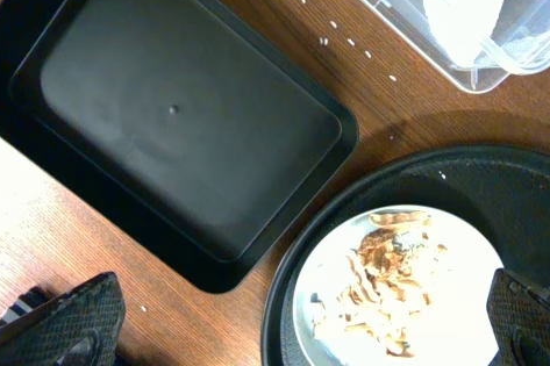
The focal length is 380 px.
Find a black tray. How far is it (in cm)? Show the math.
Location: (118, 76)
Edges: (82, 197), (226, 9)
Size in pixels = √((226 − 82)² + (197 − 9)²) = 237 px
Physical size ≈ 19.5 cm
Depth = focal length × physical size ÷ size in pixels = 380 × 19.5 ÷ 237 = 31.3 cm
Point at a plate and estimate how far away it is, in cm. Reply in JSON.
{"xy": [466, 265], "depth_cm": 33.1}
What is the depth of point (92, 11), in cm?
31.5
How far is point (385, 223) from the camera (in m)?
0.327
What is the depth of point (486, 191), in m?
0.329
